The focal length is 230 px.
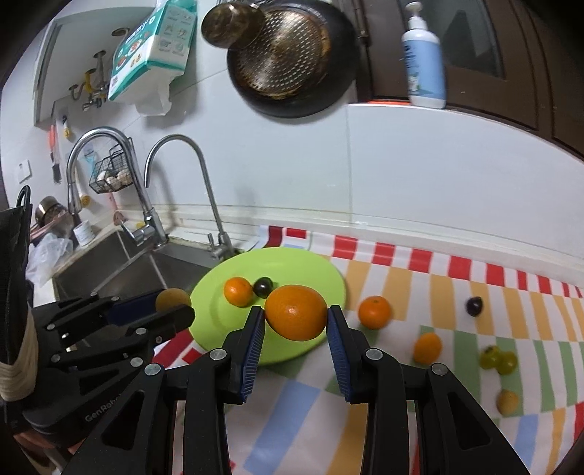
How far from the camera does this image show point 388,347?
8.79 inches

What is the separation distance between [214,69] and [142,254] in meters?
0.50

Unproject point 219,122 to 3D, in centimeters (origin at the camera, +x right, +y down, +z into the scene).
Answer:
(-15.2, -25.9, 37.9)

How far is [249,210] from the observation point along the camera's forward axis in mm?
474

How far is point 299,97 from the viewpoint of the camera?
26.8 centimetres

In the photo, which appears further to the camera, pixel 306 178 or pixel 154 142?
pixel 154 142

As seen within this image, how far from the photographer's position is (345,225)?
383 millimetres

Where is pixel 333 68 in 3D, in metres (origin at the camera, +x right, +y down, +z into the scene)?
(0.051, -0.246, 0.225)

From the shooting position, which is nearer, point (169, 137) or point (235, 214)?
point (169, 137)

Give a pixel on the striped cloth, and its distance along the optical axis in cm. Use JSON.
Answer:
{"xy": [402, 263], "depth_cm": 34.1}

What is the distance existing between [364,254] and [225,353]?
0.33 m

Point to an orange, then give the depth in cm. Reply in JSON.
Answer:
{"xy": [296, 312], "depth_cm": 11.0}

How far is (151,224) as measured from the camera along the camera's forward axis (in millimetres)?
508

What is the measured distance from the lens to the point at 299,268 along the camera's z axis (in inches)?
13.69

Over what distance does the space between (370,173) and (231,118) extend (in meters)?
0.28

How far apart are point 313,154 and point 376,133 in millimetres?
111

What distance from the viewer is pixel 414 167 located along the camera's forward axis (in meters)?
0.29

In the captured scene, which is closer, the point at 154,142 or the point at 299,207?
the point at 299,207

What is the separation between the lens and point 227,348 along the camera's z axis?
8.3cm
